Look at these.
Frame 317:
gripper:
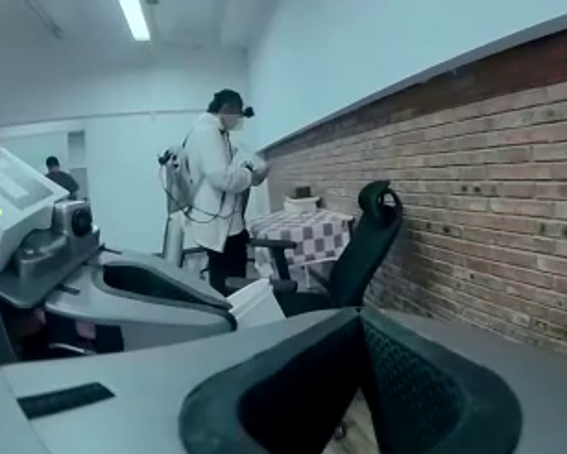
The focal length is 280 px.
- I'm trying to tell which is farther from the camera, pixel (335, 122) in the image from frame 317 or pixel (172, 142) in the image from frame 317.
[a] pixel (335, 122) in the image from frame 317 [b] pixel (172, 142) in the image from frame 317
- b
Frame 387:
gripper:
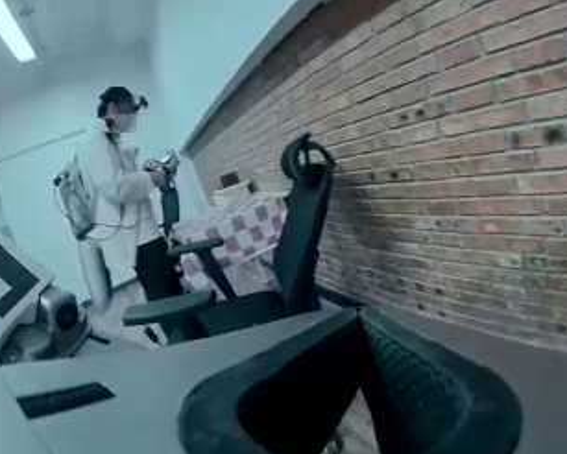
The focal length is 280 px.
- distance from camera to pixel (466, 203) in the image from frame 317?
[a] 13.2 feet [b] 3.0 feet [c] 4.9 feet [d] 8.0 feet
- b
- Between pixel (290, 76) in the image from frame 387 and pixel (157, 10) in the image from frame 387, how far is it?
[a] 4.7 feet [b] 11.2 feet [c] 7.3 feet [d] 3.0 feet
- c
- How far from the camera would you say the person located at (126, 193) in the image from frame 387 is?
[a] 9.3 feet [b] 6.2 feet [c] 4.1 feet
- c
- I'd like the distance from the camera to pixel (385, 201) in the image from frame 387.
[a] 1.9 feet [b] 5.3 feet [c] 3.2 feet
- c
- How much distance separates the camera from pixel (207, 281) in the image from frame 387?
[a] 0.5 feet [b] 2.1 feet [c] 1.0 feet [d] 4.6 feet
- d
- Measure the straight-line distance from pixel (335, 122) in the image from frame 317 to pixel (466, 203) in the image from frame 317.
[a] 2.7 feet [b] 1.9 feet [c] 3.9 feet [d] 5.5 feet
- c
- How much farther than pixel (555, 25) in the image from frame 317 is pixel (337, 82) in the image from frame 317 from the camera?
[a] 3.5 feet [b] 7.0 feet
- a
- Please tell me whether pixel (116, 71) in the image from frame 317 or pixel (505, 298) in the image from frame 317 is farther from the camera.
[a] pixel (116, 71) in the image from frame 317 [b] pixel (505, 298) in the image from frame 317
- a
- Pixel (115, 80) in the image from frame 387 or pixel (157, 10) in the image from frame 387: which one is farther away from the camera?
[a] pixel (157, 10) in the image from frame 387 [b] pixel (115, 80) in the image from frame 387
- b
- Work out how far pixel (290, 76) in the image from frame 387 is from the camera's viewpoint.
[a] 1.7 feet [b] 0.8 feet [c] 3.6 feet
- c
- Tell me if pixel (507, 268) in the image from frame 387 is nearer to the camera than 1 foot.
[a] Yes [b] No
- b
